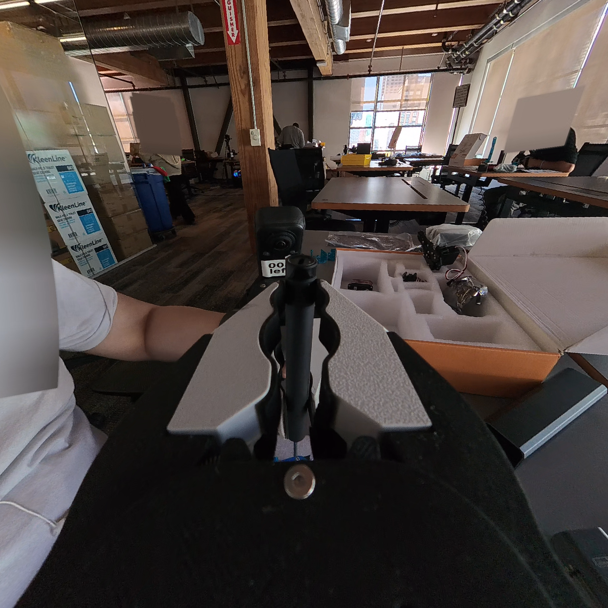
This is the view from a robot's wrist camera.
Is the point at 496,299 more remote from the camera than the point at 64,15?

nope

Is the point at 549,414 more remote from the camera than the point at 406,228?

nope

Is the point at 548,209 more remote from the camera than the point at 73,89?

nope

